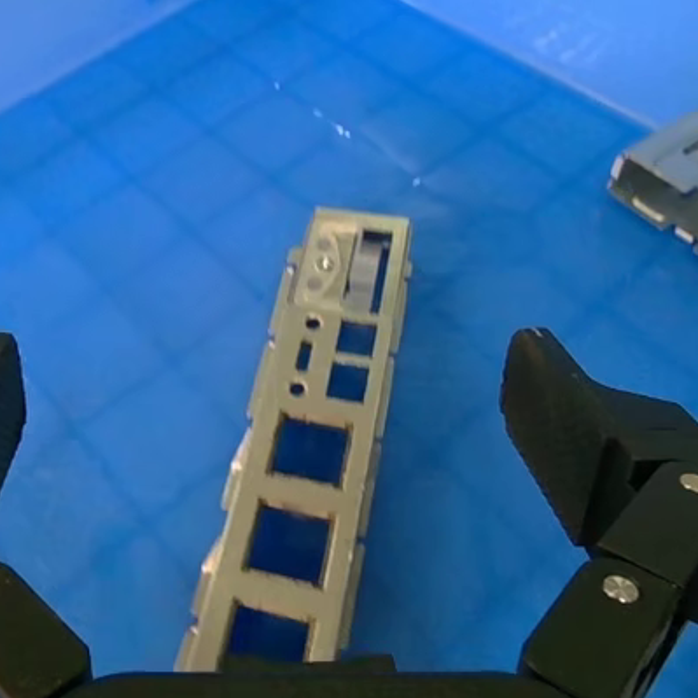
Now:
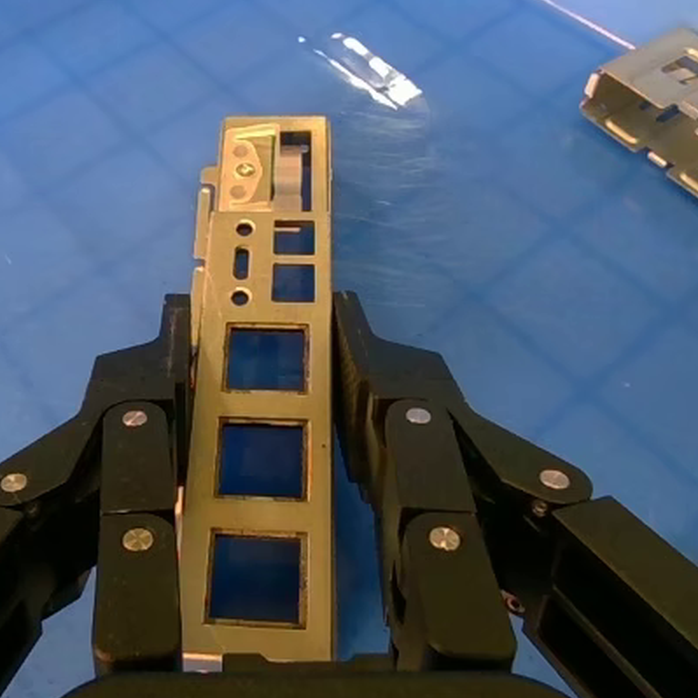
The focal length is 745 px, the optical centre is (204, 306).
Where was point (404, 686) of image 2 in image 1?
on the gripper
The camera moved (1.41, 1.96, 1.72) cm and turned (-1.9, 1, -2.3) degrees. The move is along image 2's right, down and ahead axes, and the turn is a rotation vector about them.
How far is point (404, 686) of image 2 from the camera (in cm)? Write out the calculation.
Match in image 1: it moves with the camera, so can't triangulate
Estimated depth ≈ 7.1 cm
